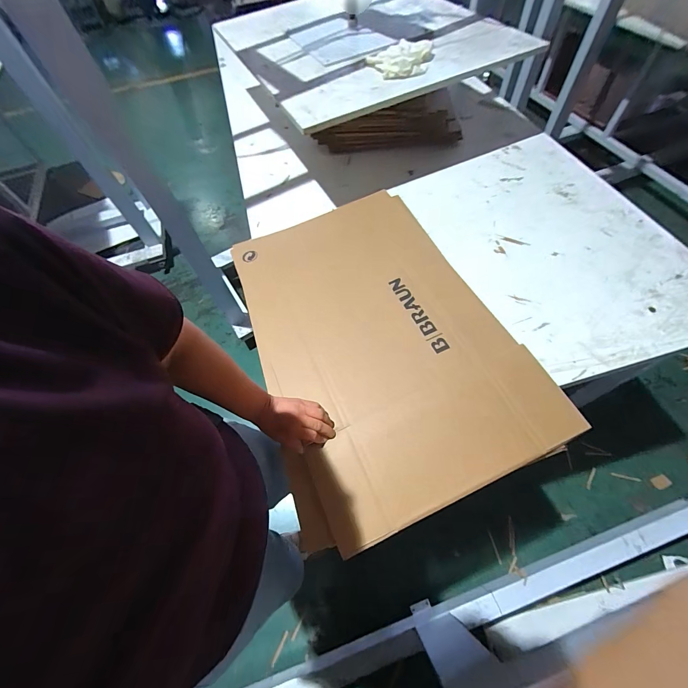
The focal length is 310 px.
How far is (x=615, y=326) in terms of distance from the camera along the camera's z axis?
2.362 feet

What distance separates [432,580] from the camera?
3.349 feet

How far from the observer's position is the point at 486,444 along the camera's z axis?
54.5 centimetres

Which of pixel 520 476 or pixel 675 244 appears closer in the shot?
pixel 675 244

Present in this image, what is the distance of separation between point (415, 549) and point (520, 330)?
0.824 metres

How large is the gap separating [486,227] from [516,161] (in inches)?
15.81

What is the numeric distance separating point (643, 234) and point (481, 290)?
1.640 ft

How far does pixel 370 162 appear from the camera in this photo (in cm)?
121.1

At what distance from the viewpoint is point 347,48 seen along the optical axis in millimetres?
1043

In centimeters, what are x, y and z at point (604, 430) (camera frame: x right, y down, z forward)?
(106.7, 35.2, 127.9)

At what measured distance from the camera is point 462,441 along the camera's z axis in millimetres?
554

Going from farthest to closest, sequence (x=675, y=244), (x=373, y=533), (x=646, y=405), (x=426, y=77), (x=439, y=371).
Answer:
(x=646, y=405) → (x=426, y=77) → (x=675, y=244) → (x=439, y=371) → (x=373, y=533)

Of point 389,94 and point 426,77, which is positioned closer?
point 389,94

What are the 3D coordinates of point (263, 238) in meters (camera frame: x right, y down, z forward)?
(-0.223, -0.292, 0.870)

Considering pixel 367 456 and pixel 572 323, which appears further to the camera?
pixel 572 323

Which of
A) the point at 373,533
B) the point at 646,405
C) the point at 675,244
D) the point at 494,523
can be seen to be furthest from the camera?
the point at 646,405

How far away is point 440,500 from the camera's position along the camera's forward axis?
51.4 centimetres

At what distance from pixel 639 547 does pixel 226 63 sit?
2.425 meters

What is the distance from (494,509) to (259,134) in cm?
165.6

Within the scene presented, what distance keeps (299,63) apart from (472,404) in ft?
3.956

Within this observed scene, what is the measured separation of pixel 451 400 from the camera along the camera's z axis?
1.975 ft

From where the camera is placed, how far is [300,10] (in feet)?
3.697

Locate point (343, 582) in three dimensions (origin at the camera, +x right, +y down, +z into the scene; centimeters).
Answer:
(-0.1, 81.5, 106.7)
